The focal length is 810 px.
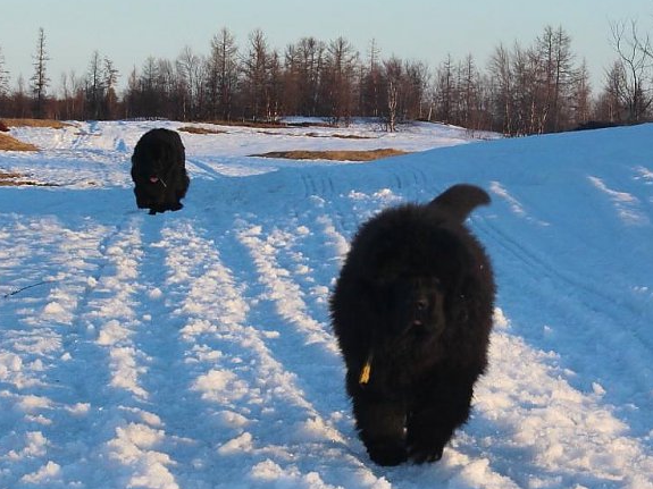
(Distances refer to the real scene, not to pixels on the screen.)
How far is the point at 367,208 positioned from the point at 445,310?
9016 millimetres

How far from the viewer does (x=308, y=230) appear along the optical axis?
11628 mm

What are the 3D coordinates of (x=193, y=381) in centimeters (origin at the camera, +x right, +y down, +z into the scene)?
(-88, 91, 544)

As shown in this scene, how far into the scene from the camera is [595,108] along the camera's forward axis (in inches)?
3072

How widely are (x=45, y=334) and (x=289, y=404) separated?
8.41ft

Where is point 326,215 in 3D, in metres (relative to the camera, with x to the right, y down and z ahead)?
(0.00, -0.46, 12.61)

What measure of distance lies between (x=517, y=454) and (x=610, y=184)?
898cm

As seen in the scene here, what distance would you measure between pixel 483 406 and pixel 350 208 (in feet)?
26.8

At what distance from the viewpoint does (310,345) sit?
6.36 m

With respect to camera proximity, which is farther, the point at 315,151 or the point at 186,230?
the point at 315,151

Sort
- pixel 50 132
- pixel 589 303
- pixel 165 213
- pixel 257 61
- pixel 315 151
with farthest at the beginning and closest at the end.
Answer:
1. pixel 257 61
2. pixel 50 132
3. pixel 315 151
4. pixel 165 213
5. pixel 589 303

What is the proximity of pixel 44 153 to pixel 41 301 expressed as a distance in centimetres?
3100

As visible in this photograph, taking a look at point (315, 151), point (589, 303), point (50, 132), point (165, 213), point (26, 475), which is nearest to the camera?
point (26, 475)

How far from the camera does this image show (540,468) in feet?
13.3

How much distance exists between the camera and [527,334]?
6707 millimetres

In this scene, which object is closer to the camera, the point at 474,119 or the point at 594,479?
the point at 594,479

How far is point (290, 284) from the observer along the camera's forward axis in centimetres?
864

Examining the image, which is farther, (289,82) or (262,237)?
(289,82)

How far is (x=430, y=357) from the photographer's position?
3988 millimetres

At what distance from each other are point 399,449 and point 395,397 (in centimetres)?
30

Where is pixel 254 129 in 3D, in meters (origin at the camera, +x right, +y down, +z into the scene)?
(-5.29, -8.50, 60.23)

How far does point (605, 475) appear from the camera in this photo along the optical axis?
389cm

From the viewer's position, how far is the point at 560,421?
472 centimetres
